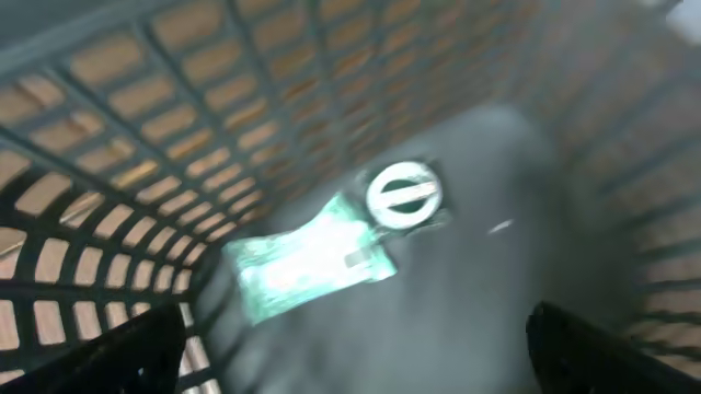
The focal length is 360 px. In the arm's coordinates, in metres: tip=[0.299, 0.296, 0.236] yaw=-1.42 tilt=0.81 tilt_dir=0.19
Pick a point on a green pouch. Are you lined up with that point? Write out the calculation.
Green pouch: pixel (312, 268)
Going straight down, the gripper lands at: (361, 327)
Offset right in the image ~ -0.039 m
Offset up in the image ~ 0.044 m
Image right, in the arm's axes = (cos(yaw), sin(yaw)) = (cos(-1.42), sin(-1.42)) = (0.150, -0.989)
Image up, in the arm's axes = (-sin(yaw), cos(yaw)) = (0.989, 0.150)
Move = offset right * image right + offset up * image up = -0.039 * (0.150, -0.989) + 0.044 * (0.989, 0.150) = (0.038, 0.045) m
Target = tip + move = (0.299, 0.296) + (0.038, 0.045) = (0.337, 0.341) m
Distance to move = sqrt(0.038**2 + 0.045**2) = 0.059 m
Lined up (within 0.02 m)? 0.059 >= 0.02, so no
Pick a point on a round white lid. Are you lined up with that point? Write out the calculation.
Round white lid: pixel (402, 195)
Going straight down, the gripper lands at: (361, 327)
Offset right in the image ~ 0.037 m
Offset up in the image ~ 0.108 m
Image right, in the arm's axes = (cos(yaw), sin(yaw)) = (cos(-1.42), sin(-1.42)) = (0.150, -0.989)
Image up, in the arm's axes = (-sin(yaw), cos(yaw)) = (0.989, 0.150)
Move = offset right * image right + offset up * image up = 0.037 * (0.150, -0.989) + 0.108 * (0.989, 0.150) = (0.112, -0.020) m
Target = tip + move = (0.299, 0.296) + (0.112, -0.020) = (0.411, 0.276) m
Distance to move = sqrt(0.112**2 + (-0.020)**2) = 0.114 m
Lined up (within 0.02 m)? 0.114 >= 0.02, so no
